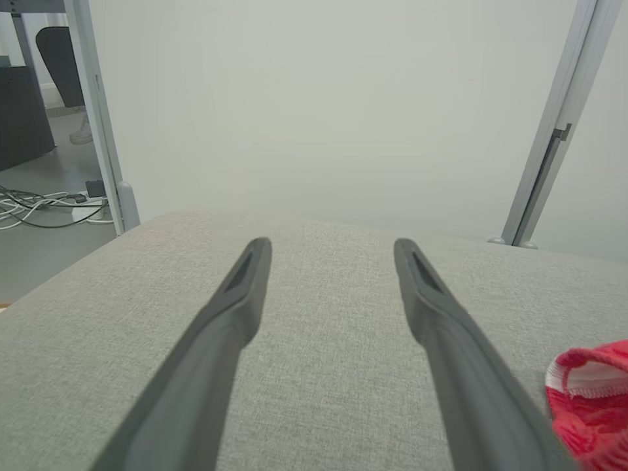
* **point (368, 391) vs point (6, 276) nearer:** Point (368, 391)
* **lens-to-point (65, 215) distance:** 1199 millimeters
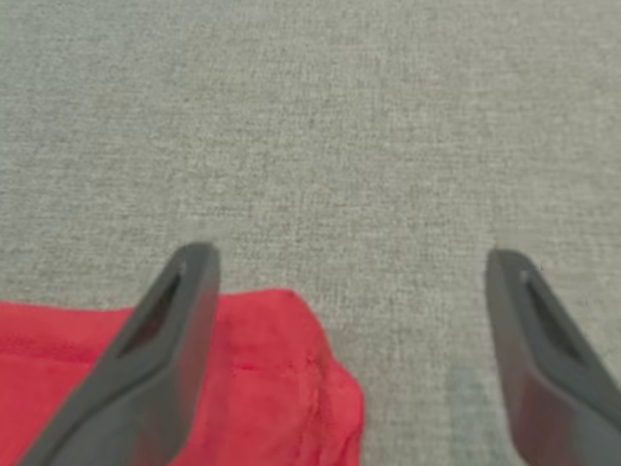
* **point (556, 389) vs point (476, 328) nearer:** Point (556, 389)
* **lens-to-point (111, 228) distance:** 157 millimeters
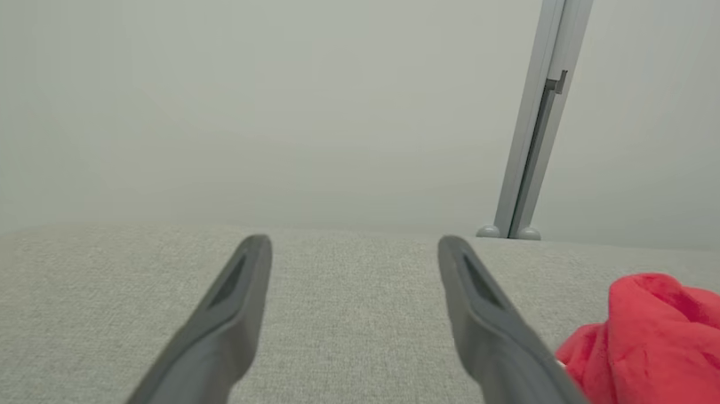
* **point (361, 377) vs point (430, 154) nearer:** Point (361, 377)
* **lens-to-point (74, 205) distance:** 751 millimeters
